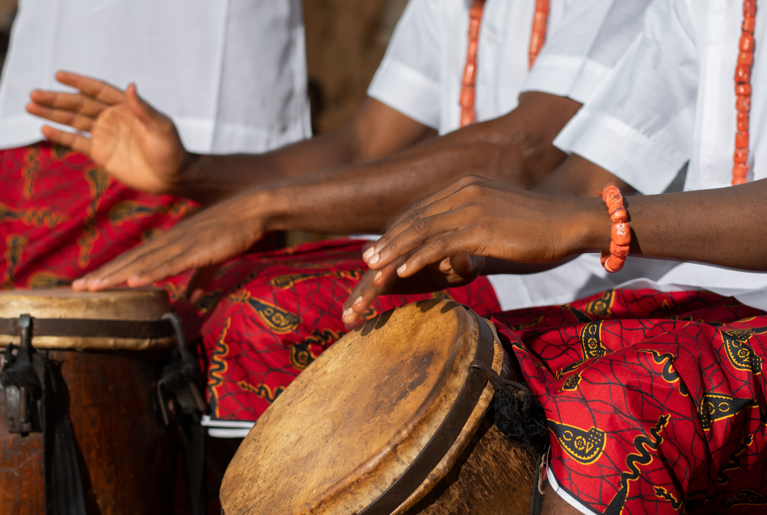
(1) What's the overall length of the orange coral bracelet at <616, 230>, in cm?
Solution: about 6.8 centimetres
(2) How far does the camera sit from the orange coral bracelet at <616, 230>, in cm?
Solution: about 73.3 centimetres
